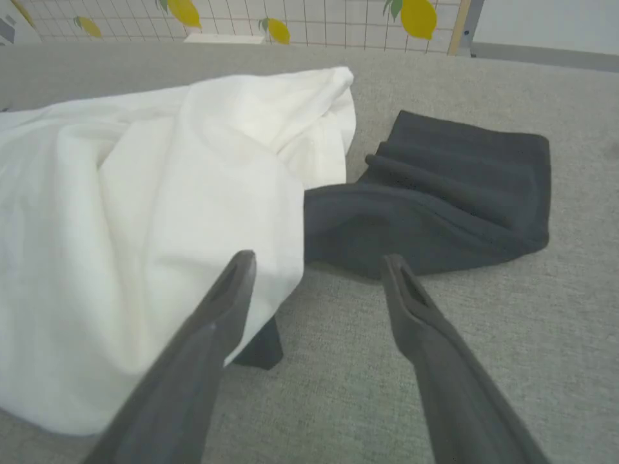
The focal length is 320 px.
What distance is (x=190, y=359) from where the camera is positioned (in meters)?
0.068

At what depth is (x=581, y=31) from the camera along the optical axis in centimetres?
72.6

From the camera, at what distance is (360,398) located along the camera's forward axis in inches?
5.42

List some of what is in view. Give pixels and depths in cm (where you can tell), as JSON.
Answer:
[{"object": "black sleeve", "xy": [448, 193], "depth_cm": 18.2}, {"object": "white cloth", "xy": [86, 212]}]

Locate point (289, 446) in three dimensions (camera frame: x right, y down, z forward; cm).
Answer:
(-0.8, 8.9, 13.0)

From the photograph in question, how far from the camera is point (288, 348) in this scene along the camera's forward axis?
0.492ft

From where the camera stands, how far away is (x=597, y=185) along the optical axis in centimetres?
19.5

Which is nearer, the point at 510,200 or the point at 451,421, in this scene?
the point at 451,421

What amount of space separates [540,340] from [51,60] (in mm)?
500

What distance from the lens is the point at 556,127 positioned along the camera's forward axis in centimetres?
22.7

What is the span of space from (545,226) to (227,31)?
0.850 metres

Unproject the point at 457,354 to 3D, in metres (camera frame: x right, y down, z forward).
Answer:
(0.033, 0.027, 0.071)

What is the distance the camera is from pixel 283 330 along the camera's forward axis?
154mm

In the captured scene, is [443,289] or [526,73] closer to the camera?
[443,289]

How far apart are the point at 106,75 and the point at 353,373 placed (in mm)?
345

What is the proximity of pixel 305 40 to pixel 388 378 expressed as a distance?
2.602 ft

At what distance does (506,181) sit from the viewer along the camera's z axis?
0.190 m
